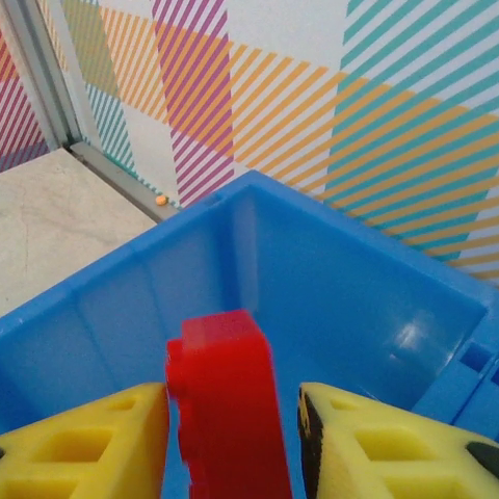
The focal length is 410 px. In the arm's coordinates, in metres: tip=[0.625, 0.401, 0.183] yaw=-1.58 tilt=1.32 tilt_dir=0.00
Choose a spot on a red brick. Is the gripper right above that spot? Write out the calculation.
Red brick: at (222, 406)
Spot straight below the gripper: (233, 405)
Error right in the image ≈ -0.002 m
Error up in the image ≈ -0.006 m
Image right, in the arm's axes = (cos(yaw), sin(yaw)) = (cos(-1.58), sin(-1.58)) = (-0.009, -1.000)
Image up, in the arm's axes = (-sin(yaw), cos(yaw)) = (1.000, -0.009)
Move = error right × image right + error up × image up = -0.002 × (-0.009, -1.000) + (-0.006) × (1.000, -0.009) = (-0.006, 0.002) m
New position = tip + move = (0.625, 0.401) + (-0.006, 0.002) = (0.619, 0.403) m
Length of the move = √((-0.006)² + 0.002²) = 0.006 m
Lined up (within 0.02 m)? 0.006 < 0.02, so yes
